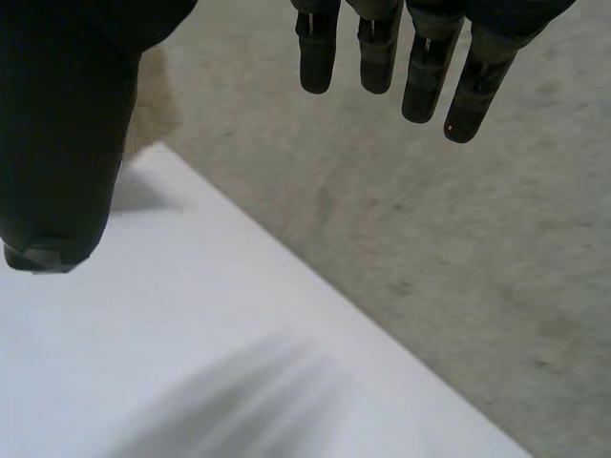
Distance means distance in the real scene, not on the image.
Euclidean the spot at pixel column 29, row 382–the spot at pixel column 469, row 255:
507 mm.
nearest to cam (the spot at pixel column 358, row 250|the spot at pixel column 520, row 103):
The spot at pixel column 520, row 103.
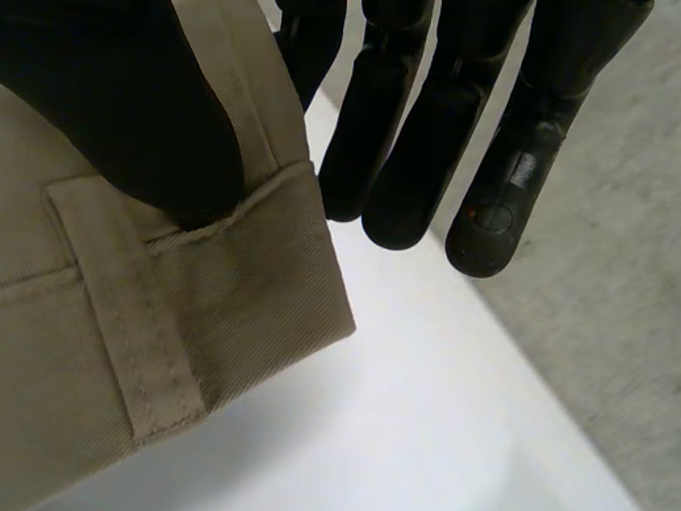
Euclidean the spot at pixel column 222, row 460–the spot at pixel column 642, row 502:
515 mm.
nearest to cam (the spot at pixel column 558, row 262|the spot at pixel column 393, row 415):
The spot at pixel column 393, row 415.
